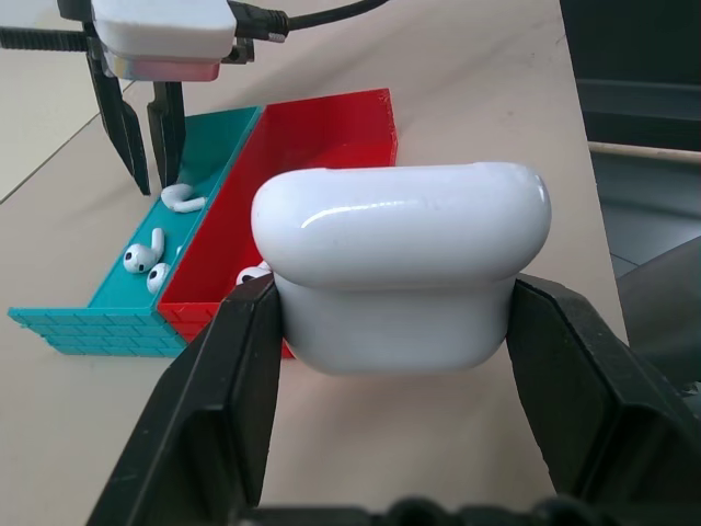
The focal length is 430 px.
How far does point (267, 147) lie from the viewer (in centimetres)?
23.0

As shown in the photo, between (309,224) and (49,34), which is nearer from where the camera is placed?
(309,224)

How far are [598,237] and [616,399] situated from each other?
12.8 cm

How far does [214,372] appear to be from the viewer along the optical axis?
0.211ft

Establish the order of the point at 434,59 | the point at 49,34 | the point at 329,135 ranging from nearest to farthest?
1. the point at 49,34
2. the point at 329,135
3. the point at 434,59

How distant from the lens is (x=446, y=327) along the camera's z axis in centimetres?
8.7

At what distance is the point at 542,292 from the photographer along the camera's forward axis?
0.266 ft

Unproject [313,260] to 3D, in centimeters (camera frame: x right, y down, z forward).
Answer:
(-0.6, -0.1, 7.4)

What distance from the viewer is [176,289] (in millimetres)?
161

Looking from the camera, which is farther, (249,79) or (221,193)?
(249,79)

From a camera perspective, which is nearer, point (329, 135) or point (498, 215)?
point (498, 215)

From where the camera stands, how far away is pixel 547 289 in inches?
3.22

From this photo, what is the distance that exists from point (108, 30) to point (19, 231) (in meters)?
0.187

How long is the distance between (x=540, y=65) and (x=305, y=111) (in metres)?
0.151

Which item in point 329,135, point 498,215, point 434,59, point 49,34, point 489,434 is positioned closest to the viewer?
point 498,215

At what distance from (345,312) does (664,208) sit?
1020 millimetres

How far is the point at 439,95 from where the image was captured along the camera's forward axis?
0.264 m

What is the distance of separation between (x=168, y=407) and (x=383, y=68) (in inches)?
11.67

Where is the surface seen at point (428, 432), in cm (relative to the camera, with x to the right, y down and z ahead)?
(2.2, 4.7, 12.0)

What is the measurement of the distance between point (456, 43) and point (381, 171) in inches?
11.07

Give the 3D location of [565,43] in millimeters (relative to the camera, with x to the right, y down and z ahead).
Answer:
(141, -146, 278)

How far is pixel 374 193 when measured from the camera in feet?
0.244

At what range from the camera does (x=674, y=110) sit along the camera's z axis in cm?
82.6
